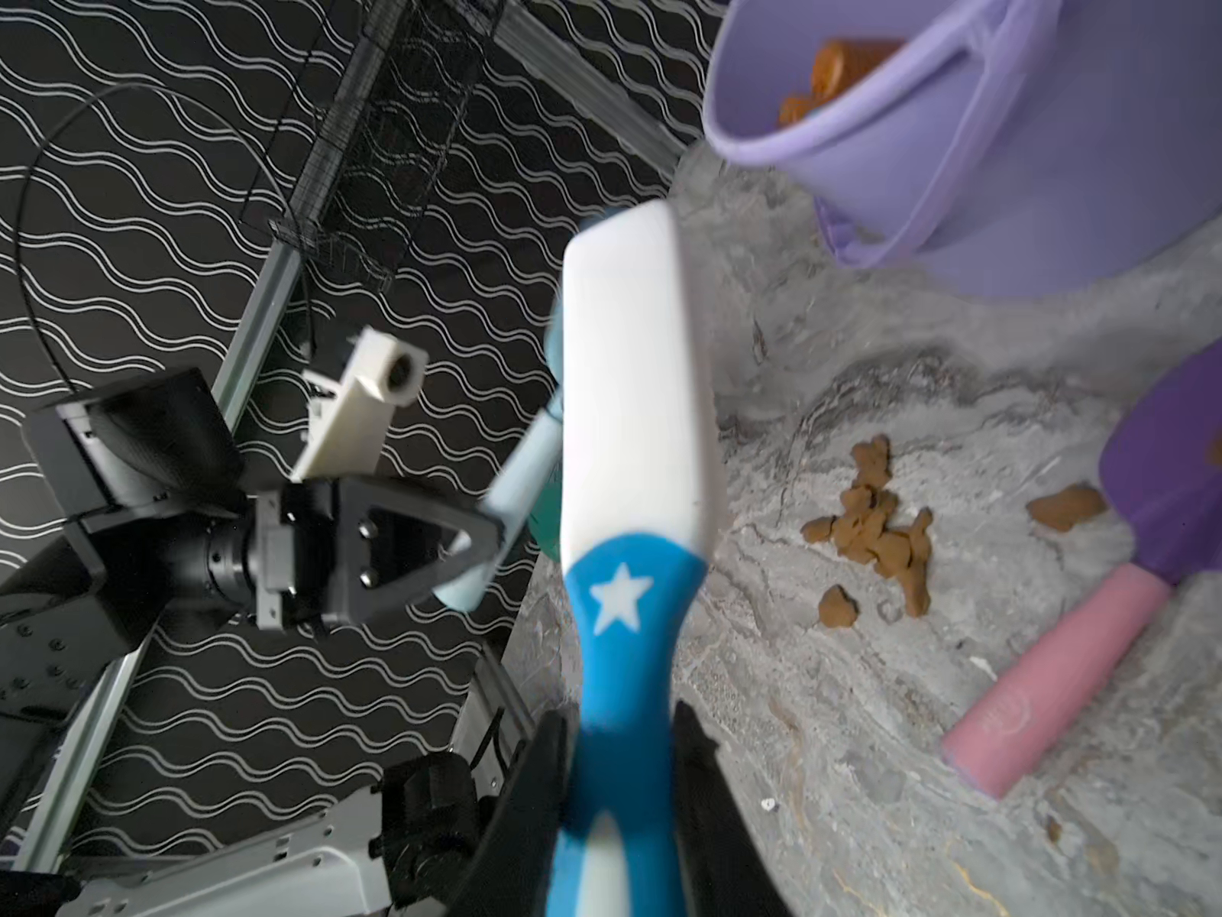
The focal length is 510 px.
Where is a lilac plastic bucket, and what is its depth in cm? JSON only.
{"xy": [1056, 131], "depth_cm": 18.2}
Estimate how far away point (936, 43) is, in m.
0.150
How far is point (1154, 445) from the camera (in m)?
0.211
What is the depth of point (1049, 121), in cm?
17.9
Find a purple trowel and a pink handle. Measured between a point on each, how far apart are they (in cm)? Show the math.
Purple trowel: pixel (1194, 513), depth ≈ 19.9 cm
Pink handle: pixel (1020, 717), depth ≈ 20.0 cm
Difference across the image ≈ 10.0 cm
Depth difference = 20.0 - 19.9 = 0.1 cm
Total distance = √(difference across the image² + depth difference²) = √(10.0² + 0.1²) = 10.0 cm
